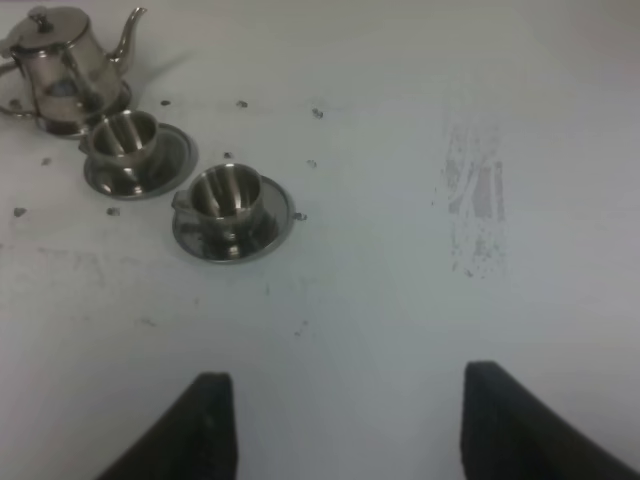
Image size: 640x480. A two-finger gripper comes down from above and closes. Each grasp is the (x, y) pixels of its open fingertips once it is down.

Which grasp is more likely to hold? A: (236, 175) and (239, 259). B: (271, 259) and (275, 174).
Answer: A

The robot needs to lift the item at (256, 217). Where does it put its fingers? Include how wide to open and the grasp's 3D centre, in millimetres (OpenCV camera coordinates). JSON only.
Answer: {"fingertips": [[174, 238], [286, 225]], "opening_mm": 89, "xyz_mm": [-71, 7, 395]}

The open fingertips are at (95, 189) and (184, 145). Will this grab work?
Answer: Yes

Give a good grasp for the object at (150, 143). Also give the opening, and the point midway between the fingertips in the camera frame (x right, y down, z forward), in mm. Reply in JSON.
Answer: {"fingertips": [[82, 167], [168, 124]], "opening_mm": 87, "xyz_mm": [-180, -73, 469]}

